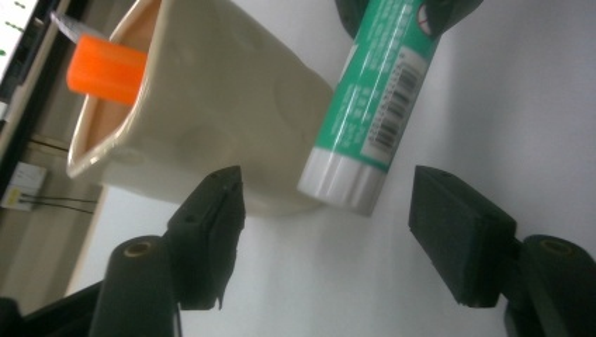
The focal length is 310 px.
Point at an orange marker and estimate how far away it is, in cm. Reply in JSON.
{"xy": [106, 69], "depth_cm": 12.5}
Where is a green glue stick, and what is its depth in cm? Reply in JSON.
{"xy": [391, 52], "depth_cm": 8.7}
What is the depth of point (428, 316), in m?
0.126
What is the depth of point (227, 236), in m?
0.080
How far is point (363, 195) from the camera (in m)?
0.089
